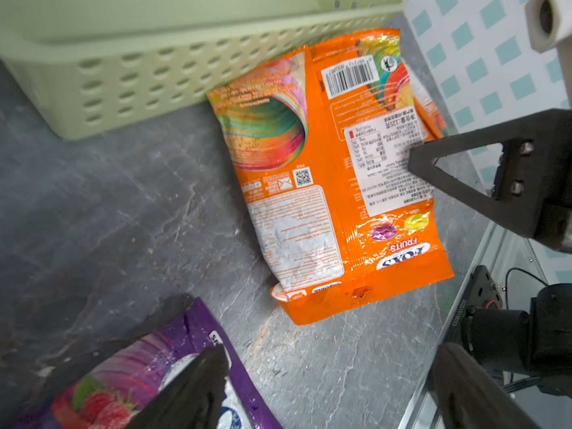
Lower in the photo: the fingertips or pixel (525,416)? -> In the photo, pixel (525,416) appears lower than the fingertips.
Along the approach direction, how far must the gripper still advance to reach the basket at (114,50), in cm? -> Close to 5.8 cm.
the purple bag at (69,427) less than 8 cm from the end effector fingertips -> nope
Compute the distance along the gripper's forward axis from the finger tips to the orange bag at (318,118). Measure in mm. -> 128 mm along the approach axis.
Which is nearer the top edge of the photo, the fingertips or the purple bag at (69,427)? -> The fingertips are closer to the top edge than the purple bag at (69,427).
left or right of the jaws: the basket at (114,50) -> I'd say left.
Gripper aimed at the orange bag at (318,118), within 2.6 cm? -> nope
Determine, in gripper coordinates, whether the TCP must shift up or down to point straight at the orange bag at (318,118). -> Move the gripper up.
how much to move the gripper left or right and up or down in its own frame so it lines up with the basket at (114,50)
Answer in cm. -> Shift 8.3 cm to the left and 9.2 cm up.
